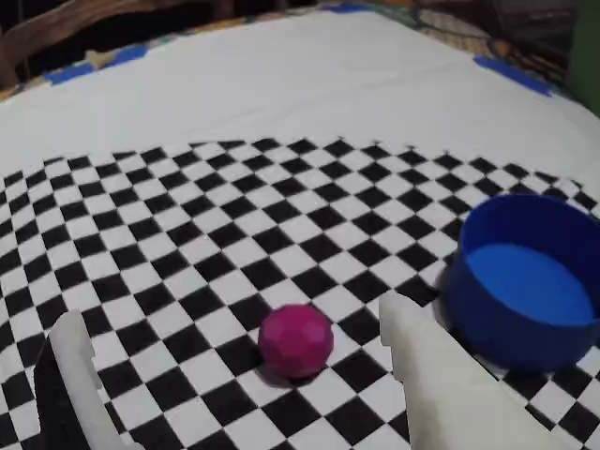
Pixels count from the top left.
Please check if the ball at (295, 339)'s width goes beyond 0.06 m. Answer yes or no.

No

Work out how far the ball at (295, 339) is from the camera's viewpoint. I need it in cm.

Somewhere near 21 cm.

